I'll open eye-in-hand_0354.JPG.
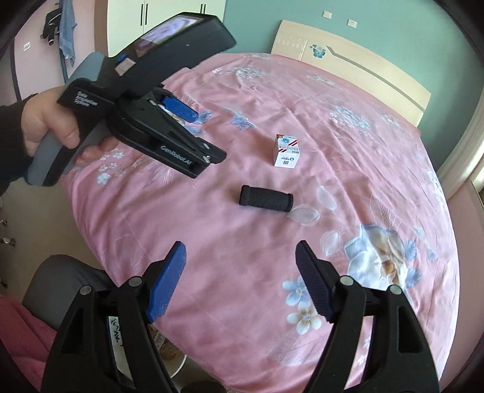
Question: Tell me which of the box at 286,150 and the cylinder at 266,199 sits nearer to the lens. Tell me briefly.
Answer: That would be the cylinder.

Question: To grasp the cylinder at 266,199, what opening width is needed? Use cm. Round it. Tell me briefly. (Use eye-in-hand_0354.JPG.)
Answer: Just about 3 centimetres.

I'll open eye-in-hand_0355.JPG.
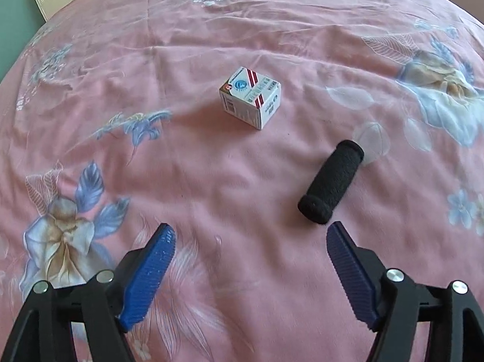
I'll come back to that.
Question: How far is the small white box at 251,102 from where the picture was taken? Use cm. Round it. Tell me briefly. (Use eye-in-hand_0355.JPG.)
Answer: 25 centimetres or so.

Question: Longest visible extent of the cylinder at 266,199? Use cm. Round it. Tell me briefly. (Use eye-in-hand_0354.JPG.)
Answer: That's around 9 centimetres.

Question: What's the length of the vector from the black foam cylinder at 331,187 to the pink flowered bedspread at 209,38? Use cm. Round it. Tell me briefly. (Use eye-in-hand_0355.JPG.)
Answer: About 36 centimetres apart.

